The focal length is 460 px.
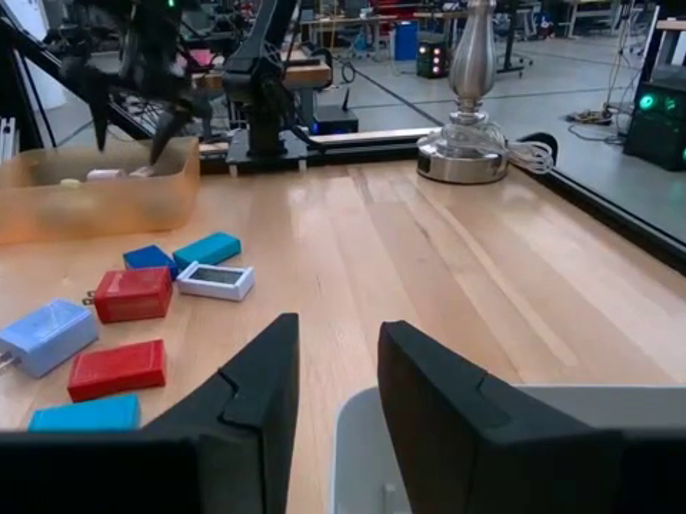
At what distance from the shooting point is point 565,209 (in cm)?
55.9

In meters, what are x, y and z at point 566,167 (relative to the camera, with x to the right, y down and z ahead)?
(1.498, -0.605, 3.265)

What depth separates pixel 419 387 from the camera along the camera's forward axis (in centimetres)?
7.7

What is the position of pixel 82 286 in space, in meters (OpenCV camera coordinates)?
(-0.252, 0.028, 0.424)

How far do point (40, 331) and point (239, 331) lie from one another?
14.5cm

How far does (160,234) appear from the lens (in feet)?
1.726

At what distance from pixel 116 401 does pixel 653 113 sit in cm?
386.8

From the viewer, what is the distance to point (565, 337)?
35.4cm

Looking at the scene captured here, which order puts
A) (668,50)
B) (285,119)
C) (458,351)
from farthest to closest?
1. (668,50)
2. (285,119)
3. (458,351)

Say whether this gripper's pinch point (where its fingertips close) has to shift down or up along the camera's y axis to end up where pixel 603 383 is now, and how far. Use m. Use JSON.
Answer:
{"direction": "down", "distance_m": 0.064}

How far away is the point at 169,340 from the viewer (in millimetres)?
354

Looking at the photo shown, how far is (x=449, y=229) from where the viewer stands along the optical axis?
0.520 meters

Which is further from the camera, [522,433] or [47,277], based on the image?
[47,277]

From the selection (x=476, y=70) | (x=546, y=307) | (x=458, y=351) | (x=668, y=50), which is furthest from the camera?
(x=668, y=50)

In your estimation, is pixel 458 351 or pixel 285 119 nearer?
pixel 458 351

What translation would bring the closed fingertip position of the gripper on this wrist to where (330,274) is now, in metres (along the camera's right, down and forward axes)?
(-0.013, -0.001, 0.330)

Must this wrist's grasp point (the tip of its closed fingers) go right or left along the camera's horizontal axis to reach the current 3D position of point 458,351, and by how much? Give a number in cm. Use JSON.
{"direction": "right", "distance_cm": 8.1}

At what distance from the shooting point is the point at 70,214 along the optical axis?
1.674 ft

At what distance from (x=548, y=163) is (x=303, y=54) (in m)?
1.794

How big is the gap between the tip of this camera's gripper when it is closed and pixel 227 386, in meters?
0.045

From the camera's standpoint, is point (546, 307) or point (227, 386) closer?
point (227, 386)

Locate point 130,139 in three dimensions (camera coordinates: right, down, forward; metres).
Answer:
(-0.323, -0.180, 0.675)

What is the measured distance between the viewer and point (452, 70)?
24.99 inches

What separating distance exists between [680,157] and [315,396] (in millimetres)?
3643

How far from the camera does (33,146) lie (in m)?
0.652

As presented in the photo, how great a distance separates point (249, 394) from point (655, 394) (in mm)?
196

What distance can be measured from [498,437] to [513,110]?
16.850 feet
